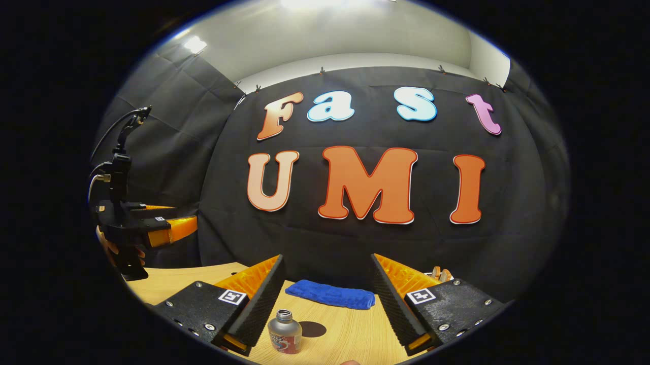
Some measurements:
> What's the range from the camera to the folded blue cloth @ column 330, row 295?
Around 50 centimetres.
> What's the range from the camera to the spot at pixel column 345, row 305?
Around 44 centimetres.
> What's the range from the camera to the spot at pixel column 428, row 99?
Around 54 centimetres.
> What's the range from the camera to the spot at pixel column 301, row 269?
Around 61 centimetres.
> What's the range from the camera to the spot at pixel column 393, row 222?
Around 51 centimetres.
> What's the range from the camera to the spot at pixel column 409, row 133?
Around 54 centimetres.
